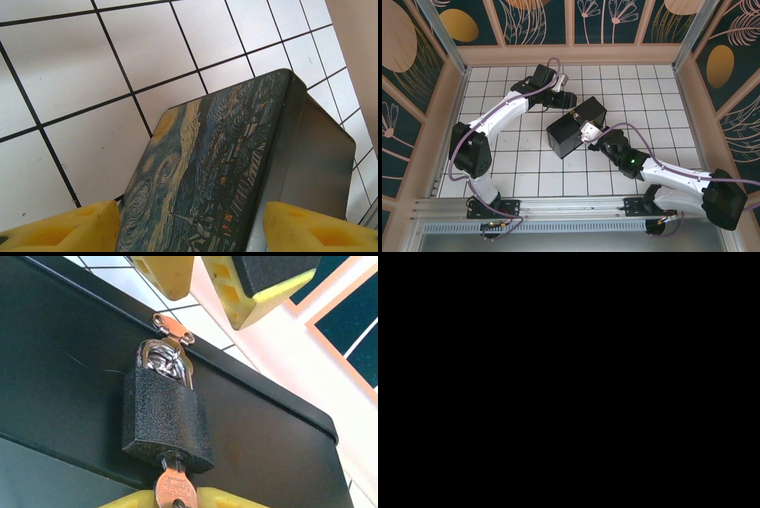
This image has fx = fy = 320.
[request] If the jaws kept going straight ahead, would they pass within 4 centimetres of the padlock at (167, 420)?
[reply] yep
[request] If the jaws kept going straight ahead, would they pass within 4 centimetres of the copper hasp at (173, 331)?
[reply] yep
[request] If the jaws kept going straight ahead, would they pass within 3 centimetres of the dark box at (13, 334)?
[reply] nope
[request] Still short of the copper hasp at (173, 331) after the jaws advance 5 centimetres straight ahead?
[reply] yep
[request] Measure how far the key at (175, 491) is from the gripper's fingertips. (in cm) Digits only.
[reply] 0.4
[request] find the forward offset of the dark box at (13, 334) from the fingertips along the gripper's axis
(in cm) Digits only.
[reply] 3.5
